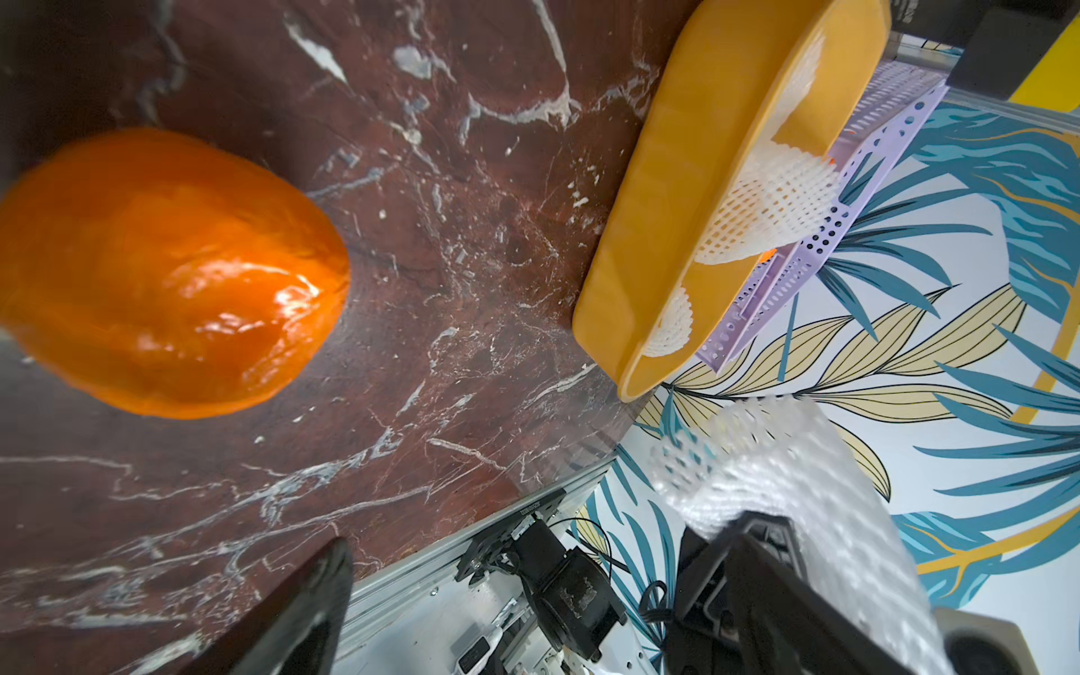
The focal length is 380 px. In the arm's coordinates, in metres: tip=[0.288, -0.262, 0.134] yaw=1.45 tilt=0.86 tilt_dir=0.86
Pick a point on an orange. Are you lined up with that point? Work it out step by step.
Orange: pixel (174, 265)
Going straight down, the gripper lands at: (335, 298)
Error right in the image ≈ -0.026 m
Error up in the image ≈ 0.056 m
Image right, in the arm's axes = (cos(yaw), sin(yaw)) = (cos(1.45), sin(1.45)) = (0.121, 0.993)
Image up, in the arm's axes = (-sin(yaw), cos(yaw)) = (-0.993, 0.121)
Move = error right × image right + error up × image up = -0.026 × (0.121, 0.993) + 0.056 × (-0.993, 0.121) = (-0.059, -0.019) m
Target = tip + move = (0.288, -0.262) + (-0.059, -0.019) = (0.229, -0.281) m
Length of the move = √((-0.059)² + (-0.019)²) = 0.062 m
Lined up (within 0.02 m)? 0.062 ≥ 0.02, so no
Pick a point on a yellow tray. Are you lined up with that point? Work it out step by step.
Yellow tray: pixel (744, 40)
Going straight down, the gripper lands at: (335, 298)
Error right in the image ≈ 0.190 m
Error up in the image ≈ 0.050 m
Image right, in the arm's axes = (cos(yaw), sin(yaw)) = (cos(1.45), sin(1.45)) = (0.121, 0.993)
Image up, in the arm's axes = (-sin(yaw), cos(yaw)) = (-0.993, 0.121)
Move = error right × image right + error up × image up = 0.190 × (0.121, 0.993) + 0.050 × (-0.993, 0.121) = (-0.027, 0.195) m
Target = tip + move = (0.288, -0.262) + (-0.027, 0.195) = (0.261, -0.067) m
Length of the move = √((-0.027)² + 0.195²) = 0.197 m
Lined up (within 0.02 m)? 0.197 ≥ 0.02, so no
